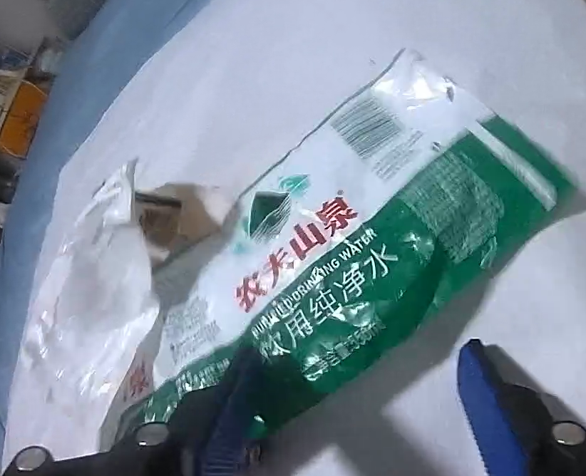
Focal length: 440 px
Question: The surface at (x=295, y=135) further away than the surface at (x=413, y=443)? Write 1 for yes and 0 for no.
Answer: 1

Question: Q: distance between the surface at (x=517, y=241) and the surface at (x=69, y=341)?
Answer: 16.3 cm

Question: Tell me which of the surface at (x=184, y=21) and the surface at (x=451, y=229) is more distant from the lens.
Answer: the surface at (x=184, y=21)

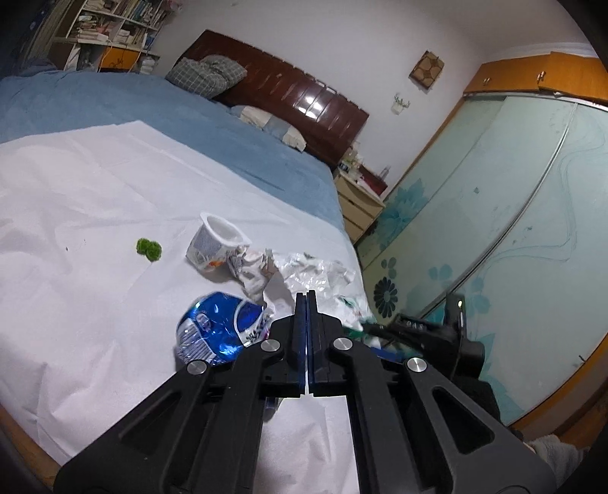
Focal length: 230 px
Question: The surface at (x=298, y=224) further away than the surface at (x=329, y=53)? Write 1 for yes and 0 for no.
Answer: 0

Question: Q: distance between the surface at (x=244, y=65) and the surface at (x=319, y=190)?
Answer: 152.8 cm

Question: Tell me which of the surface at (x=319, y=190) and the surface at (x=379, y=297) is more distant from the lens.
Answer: the surface at (x=379, y=297)

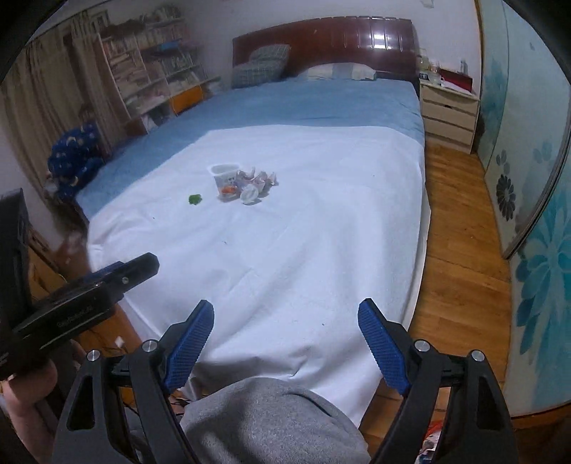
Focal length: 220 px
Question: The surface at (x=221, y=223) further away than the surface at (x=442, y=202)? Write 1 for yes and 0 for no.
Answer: 0

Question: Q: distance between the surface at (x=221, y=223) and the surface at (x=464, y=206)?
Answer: 124.6 cm

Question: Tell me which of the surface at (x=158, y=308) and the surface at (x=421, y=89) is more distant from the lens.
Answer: the surface at (x=421, y=89)

